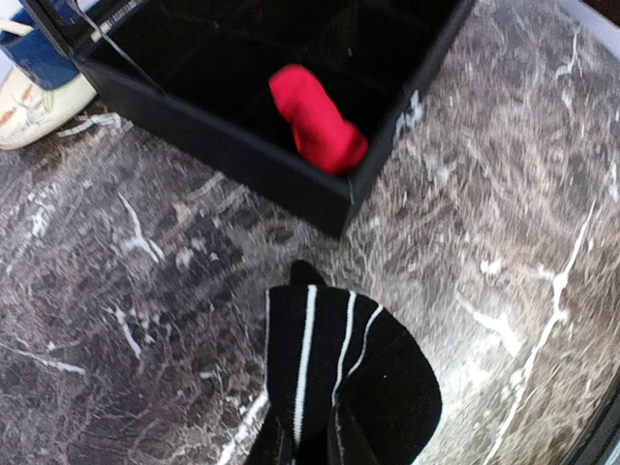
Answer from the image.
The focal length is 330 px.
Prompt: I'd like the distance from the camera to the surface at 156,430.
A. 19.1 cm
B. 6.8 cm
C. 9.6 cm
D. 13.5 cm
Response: A

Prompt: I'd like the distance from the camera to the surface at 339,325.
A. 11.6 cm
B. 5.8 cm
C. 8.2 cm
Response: C

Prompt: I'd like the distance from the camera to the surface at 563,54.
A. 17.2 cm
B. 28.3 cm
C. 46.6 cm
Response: B

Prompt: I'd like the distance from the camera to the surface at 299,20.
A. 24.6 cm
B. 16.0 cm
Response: A

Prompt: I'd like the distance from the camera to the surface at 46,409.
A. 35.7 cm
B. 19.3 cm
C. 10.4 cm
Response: B

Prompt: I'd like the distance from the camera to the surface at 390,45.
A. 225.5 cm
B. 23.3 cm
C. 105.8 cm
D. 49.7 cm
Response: B

